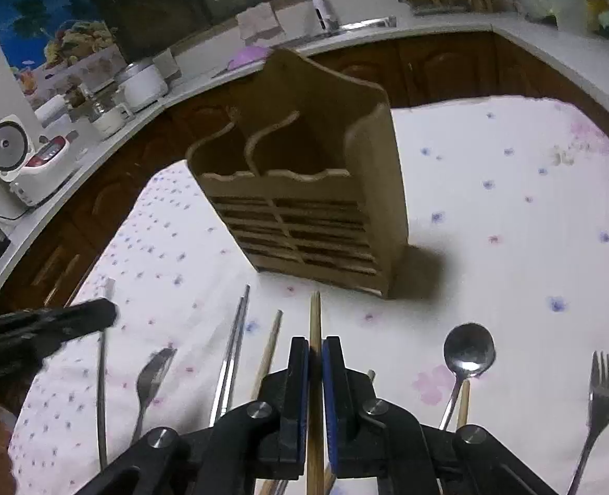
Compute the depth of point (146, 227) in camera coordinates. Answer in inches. 19.2 in
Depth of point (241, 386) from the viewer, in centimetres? 23.1 cm
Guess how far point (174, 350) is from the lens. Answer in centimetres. 27.9 cm
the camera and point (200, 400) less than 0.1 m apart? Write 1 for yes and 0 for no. 0
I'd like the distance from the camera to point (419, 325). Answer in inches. 8.6 in
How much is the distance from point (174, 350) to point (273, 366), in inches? 4.3 in
